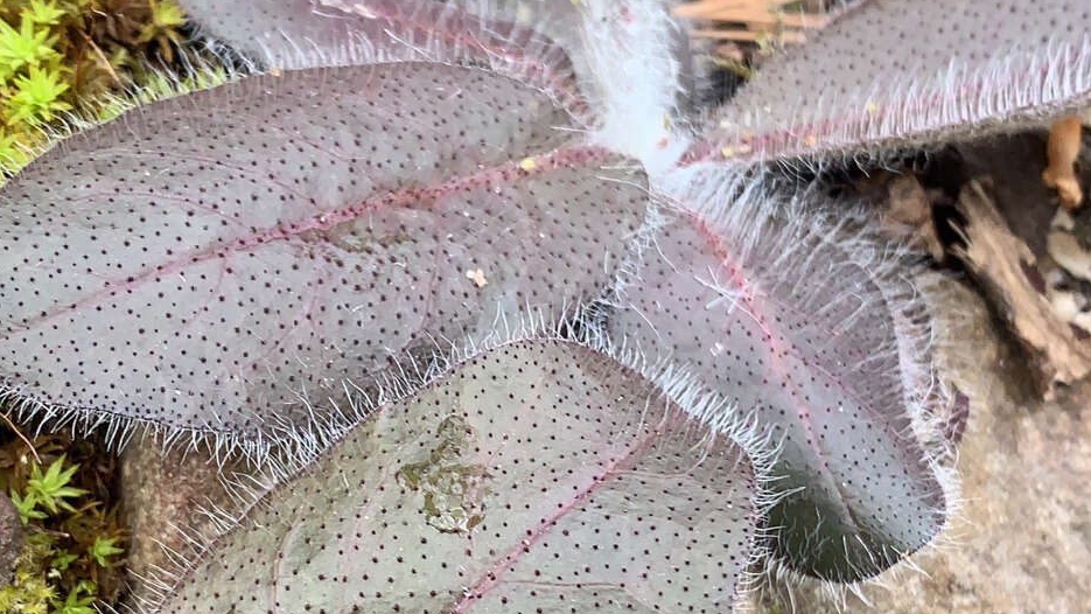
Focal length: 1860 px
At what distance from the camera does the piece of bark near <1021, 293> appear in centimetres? 20.0 cm
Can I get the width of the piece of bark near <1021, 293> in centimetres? 0.6 cm
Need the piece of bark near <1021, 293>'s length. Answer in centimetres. 2.4 cm
